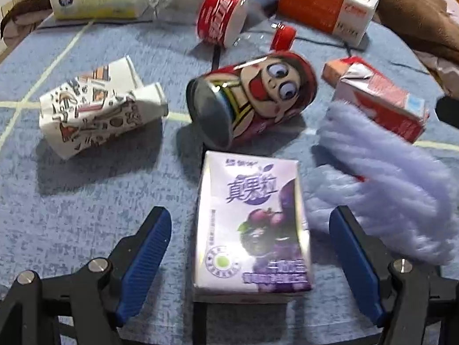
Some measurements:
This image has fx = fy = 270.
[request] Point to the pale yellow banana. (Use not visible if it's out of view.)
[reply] not visible
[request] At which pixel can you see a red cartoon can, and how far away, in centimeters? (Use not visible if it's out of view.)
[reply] x=253, y=100, 16 centimetres
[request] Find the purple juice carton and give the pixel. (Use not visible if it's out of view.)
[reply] x=251, y=228
